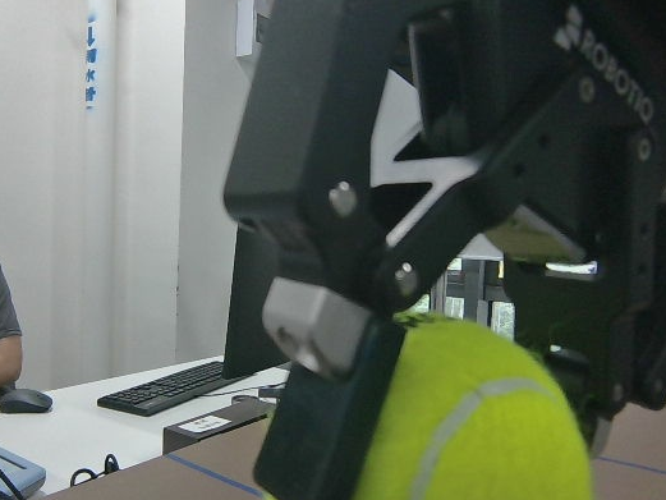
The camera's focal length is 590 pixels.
How far does the camera sit from the spot at (431, 228)? (Unit: centimeters)
Answer: 11.0 centimetres.
please estimate depth for the spot at (491, 448)
(Unit: centimeters)
Answer: 10.5 centimetres.
Depth of the spot at (552, 413) from the viewer? (Unit: centimeters)
Answer: 11.4 centimetres.
Need depth of the spot at (210, 85) from the camera. (Unit: centimeters)
Answer: 249.9 centimetres.
